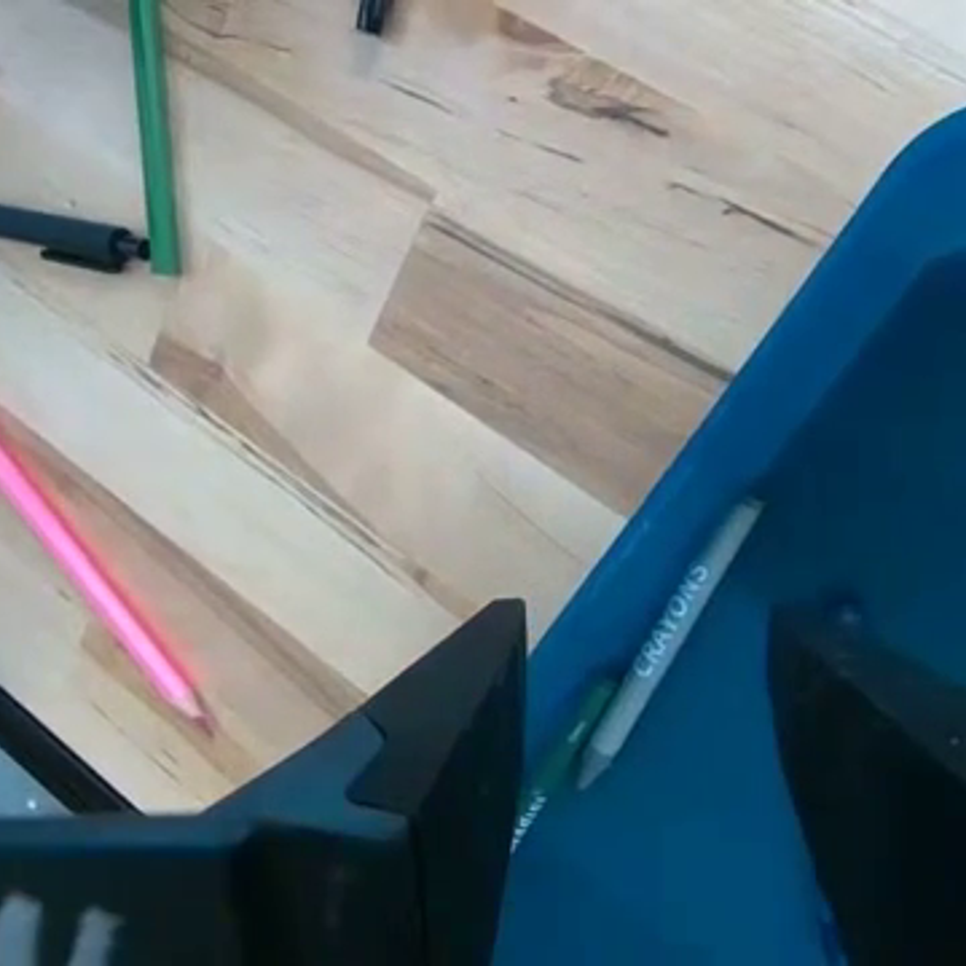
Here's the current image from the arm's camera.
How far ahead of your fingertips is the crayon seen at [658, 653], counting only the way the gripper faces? 8.4 centimetres
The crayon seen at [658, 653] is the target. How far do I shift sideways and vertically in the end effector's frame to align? right by 0.9 centimetres / down by 5.4 centimetres
